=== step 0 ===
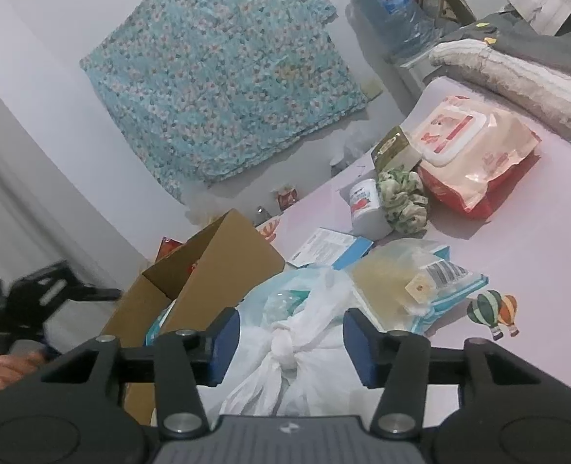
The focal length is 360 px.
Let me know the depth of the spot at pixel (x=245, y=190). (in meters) 1.88 meters.
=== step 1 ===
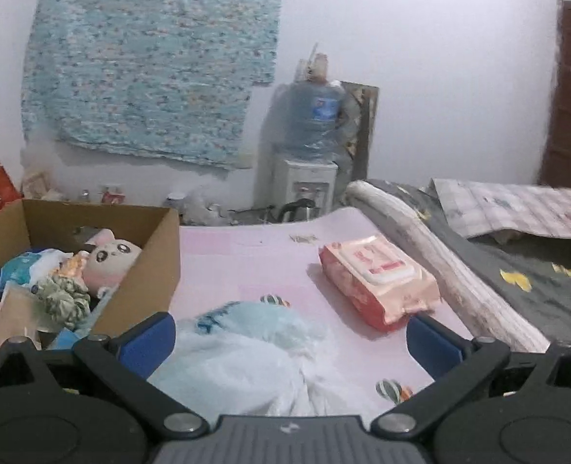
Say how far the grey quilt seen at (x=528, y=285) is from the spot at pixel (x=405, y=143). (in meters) 1.59 meters.
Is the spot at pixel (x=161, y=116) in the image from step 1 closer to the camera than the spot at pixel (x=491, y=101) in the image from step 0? No.
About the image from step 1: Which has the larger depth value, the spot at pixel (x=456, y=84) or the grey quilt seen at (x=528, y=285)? The spot at pixel (x=456, y=84).
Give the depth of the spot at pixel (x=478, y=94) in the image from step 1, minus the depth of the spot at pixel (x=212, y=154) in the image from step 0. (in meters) 0.32 meters.
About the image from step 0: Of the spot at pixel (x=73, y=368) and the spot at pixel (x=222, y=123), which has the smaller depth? The spot at pixel (x=73, y=368).
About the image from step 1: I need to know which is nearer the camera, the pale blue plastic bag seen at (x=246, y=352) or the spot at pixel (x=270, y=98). The pale blue plastic bag seen at (x=246, y=352).
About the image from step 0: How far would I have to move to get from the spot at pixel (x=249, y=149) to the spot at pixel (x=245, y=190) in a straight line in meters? 0.22 meters.
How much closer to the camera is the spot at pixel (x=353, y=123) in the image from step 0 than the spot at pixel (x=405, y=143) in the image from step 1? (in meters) 0.35 meters.
